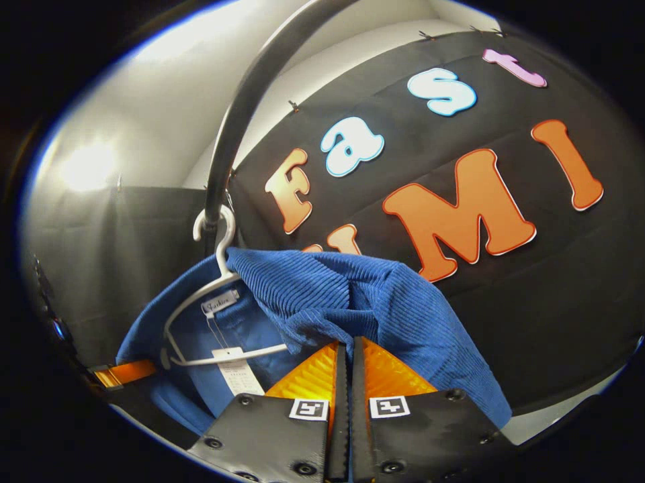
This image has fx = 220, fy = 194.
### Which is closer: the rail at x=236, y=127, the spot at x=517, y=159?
rail at x=236, y=127

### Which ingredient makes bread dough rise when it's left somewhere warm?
Yeast

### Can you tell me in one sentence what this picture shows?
A gripper with orange-backed jaws is at a blue ribbed garment on a white hanger, in front of a dark backdrop decorated with large colourful letters.

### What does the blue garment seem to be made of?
It seems to be made of a ribbed fabric like corduroy.

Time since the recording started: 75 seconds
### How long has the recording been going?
75 seconds

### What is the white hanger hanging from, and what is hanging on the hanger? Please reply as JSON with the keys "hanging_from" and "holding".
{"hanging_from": "dark curved bar", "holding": "blue garment"}

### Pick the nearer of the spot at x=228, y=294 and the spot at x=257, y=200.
spot at x=228, y=294

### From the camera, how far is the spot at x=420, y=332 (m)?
0.141

